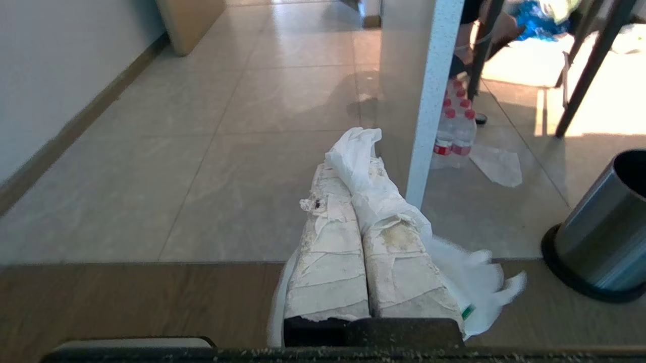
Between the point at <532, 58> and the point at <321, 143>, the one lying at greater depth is the point at <532, 58>.
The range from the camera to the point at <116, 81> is one hundred sixty-six centimetres.
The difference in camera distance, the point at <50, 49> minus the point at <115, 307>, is forty-five centimetres.
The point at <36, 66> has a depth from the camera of one hundred twenty-three centimetres.
